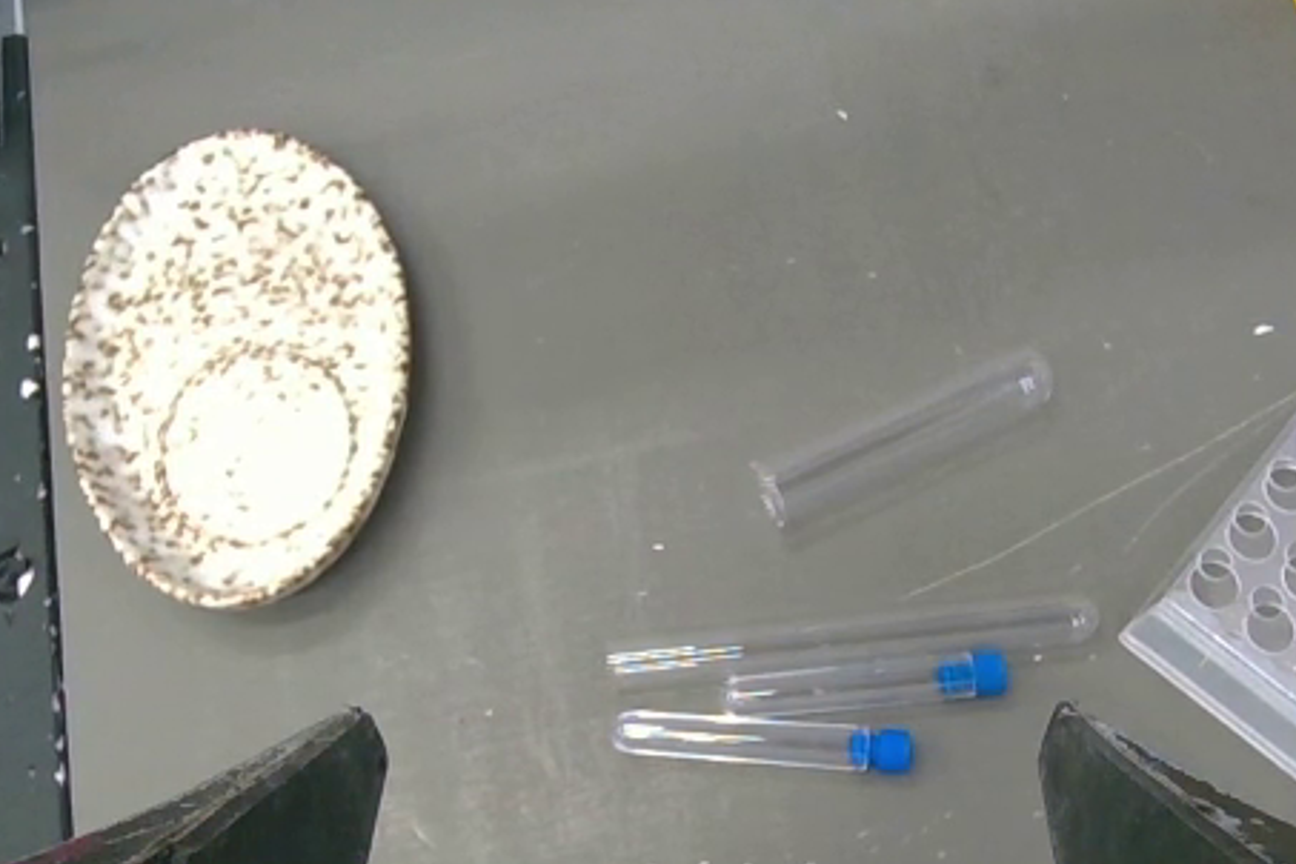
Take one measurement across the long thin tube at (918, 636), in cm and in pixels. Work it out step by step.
Physical size: about 15.1 cm
Edges: (607, 662), (1097, 622)
Size in the image = sqrt((1097 - 607)^2 + (662 - 622)^2) = 492 px
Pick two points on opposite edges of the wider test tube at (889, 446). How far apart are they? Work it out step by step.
Physical size: about 10.2 cm
Edges: (764, 501), (1050, 377)
Size in the image = sqrt((1050 - 764)^2 + (501 - 377)^2) = 312 px
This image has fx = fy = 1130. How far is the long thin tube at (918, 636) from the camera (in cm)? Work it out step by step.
Distance from the camera = focal length * physical size / size in the image = 1130 * 15.1 / 492 = 34.7 cm
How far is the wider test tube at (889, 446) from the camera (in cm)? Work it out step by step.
Distance from the camera = focal length * physical size / size in the image = 1130 * 10.2 / 312 = 36.9 cm
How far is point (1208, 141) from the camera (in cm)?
38.5
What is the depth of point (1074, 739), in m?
0.140
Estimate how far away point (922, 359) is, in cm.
36.7
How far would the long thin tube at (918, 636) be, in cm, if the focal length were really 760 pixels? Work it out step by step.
Distance from the camera = focal length * physical size / size in the image = 760 * 15.1 / 492 = 23.3 cm
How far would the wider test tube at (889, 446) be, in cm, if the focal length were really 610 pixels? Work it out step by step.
Distance from the camera = focal length * physical size / size in the image = 610 * 10.2 / 312 = 19.9 cm
